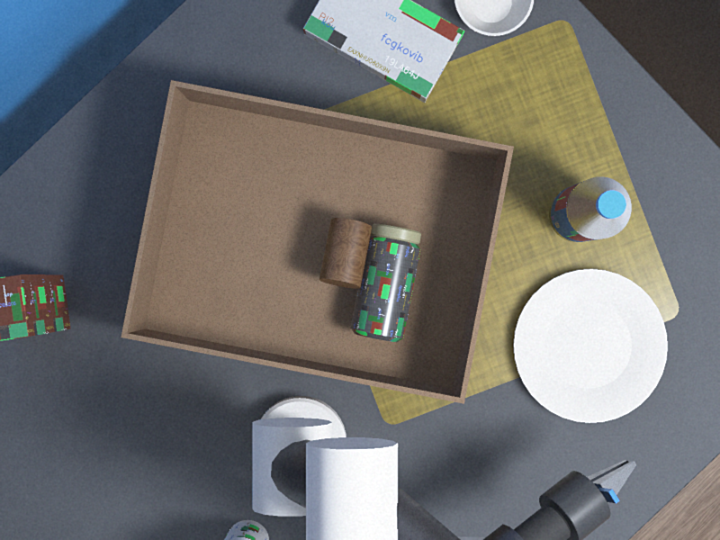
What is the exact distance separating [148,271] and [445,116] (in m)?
0.412

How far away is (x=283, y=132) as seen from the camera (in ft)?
4.941

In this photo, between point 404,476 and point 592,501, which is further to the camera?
point 404,476

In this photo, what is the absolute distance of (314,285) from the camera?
1505 millimetres

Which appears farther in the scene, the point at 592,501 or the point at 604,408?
the point at 604,408

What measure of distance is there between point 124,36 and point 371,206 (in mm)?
470

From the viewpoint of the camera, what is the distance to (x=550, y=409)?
1.489 meters

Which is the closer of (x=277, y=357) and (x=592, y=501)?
(x=592, y=501)

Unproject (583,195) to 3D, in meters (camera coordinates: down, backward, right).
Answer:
(-0.082, -1.343, 0.248)

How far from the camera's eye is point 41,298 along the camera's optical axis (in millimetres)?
1393

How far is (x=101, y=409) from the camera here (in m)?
1.509

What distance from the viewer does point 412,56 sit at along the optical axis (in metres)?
1.472

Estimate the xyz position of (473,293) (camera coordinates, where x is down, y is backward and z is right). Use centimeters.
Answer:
(2.9, -146.4, 13.7)

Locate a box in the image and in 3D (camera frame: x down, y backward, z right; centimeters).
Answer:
(32, 305), at (4.0, -135.1, -36.4)

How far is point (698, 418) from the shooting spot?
1.509 m

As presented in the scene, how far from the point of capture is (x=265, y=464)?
4.202 ft

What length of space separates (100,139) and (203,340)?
11.13 inches

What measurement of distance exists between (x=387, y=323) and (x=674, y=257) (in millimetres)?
374
